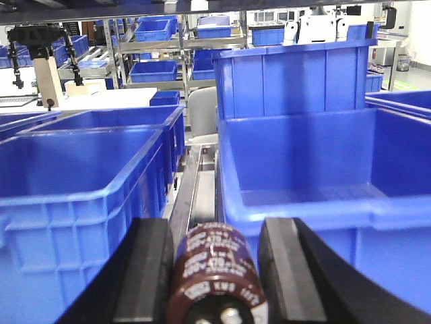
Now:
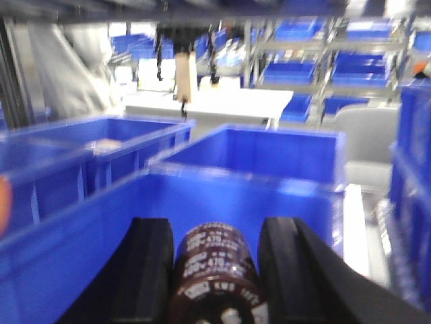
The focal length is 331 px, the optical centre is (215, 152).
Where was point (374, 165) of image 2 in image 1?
hidden
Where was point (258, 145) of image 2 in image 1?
[121, 122]
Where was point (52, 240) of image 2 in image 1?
out of view
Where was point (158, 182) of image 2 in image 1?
[30, 143]
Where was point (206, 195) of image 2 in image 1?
[71, 146]
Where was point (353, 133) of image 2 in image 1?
[203, 109]
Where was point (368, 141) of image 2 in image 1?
[215, 114]
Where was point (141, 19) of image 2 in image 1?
out of view
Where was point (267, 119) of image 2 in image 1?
hidden
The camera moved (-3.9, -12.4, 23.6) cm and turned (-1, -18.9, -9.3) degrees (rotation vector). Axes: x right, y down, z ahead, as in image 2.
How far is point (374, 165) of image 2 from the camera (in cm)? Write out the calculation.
In image 1: hidden, so can't triangulate
Depth by eye ≈ 133.9 cm
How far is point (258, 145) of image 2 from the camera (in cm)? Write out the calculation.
In image 1: (121, 122)
Lens distortion: small
Without the rotation = (121, 122) rotated by (1, 18.9, 9.3) degrees = (238, 112)
Shift in y = 112 - 145 = -33 px
Pixels from centre = 112 - 152 = -40 px
Depth = (focal length × move down - pixels from centre × move ahead) / shift = (331 × (-12.4) - (-40) × 23.6) / (-33) = (-4104.4 - (-944)) / (-33) = -3160.4 / (-33) = 95.8 cm
